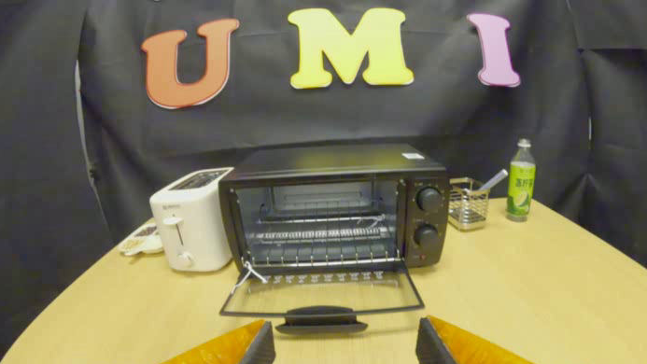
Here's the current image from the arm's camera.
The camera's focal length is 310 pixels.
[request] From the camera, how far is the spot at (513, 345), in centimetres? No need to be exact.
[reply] Approximately 25 cm.
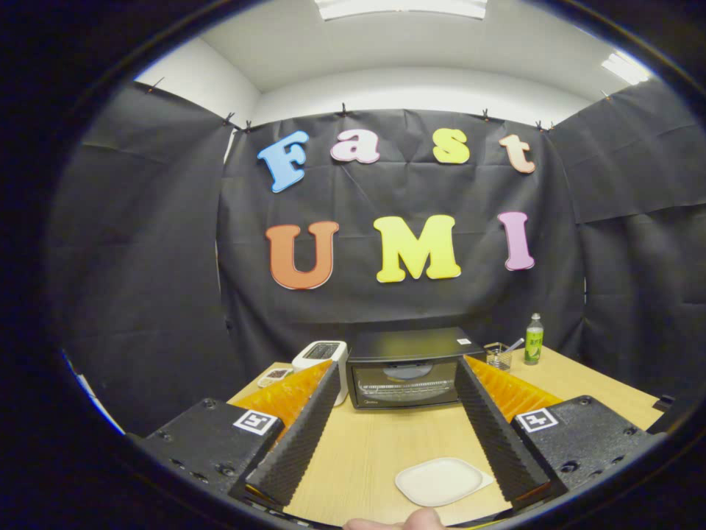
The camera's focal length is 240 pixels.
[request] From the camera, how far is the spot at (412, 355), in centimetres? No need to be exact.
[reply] Approximately 49 cm.
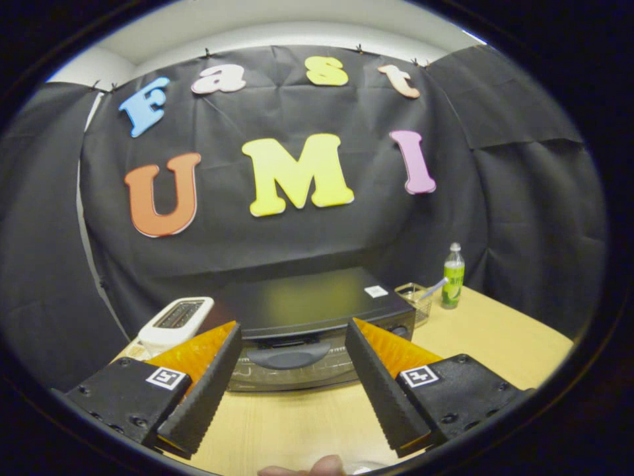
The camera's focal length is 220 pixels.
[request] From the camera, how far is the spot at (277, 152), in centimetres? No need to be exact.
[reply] Approximately 67 cm.
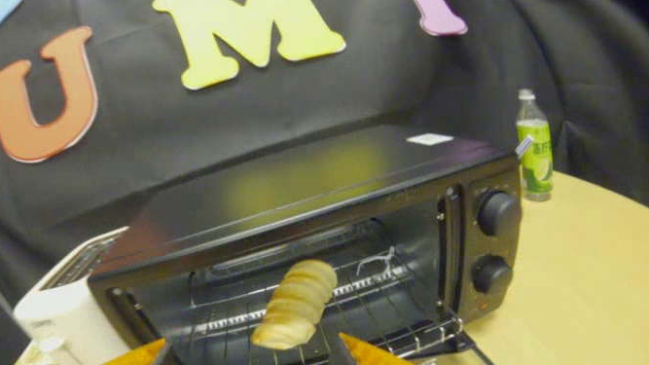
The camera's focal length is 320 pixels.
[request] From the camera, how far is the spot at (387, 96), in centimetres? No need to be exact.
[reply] Approximately 65 cm.
